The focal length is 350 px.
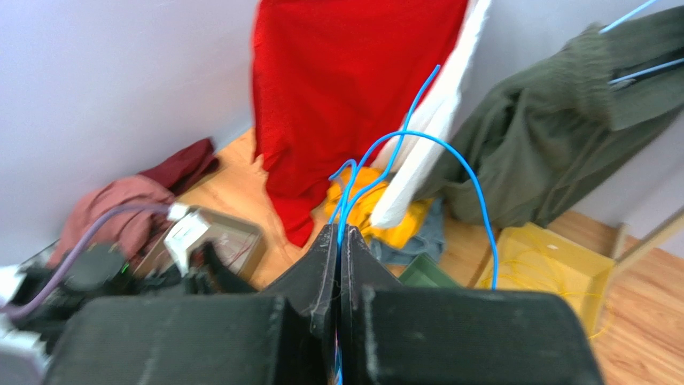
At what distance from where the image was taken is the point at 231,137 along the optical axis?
3.160 feet

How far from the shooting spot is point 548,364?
0.097 ft

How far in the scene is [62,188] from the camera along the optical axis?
2.301 feet

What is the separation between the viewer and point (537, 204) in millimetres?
588

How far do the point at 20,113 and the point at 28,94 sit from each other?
0.122 feet

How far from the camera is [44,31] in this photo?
1.859 ft

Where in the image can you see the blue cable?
(349,188)

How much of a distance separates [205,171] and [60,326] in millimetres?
504

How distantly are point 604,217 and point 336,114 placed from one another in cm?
60.4

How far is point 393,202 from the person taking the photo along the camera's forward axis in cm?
45.9

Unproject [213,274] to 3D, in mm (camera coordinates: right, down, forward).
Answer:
(-179, 119, 496)

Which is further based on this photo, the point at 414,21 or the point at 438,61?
the point at 438,61

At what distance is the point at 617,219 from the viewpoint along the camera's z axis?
705 mm

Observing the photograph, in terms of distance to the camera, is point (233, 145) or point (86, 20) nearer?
point (86, 20)

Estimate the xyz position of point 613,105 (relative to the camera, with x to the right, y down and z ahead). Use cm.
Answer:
(28.1, -8.7, 34.8)

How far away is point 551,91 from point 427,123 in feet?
0.427

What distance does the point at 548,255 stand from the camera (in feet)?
2.221

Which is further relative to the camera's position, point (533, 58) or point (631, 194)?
point (631, 194)
